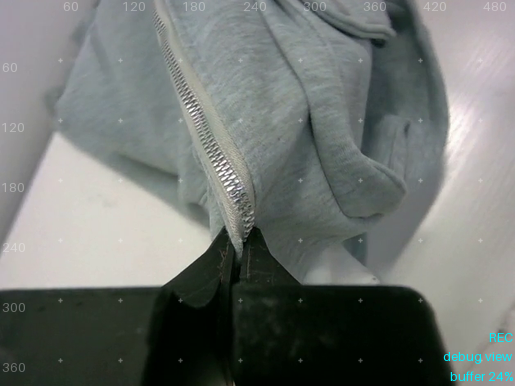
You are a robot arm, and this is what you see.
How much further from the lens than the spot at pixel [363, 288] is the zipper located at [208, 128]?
10.1 centimeters
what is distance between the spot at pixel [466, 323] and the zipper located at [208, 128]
26.4 centimeters
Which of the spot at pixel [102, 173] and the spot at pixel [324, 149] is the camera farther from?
the spot at pixel [102, 173]
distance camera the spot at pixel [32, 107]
60.2 centimeters
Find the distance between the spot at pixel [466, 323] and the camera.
25.9 centimeters
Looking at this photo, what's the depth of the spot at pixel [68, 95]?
40.9 centimeters
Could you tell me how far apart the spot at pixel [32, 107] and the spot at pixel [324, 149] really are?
65.1 centimeters
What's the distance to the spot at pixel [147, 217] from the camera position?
44.3 centimeters
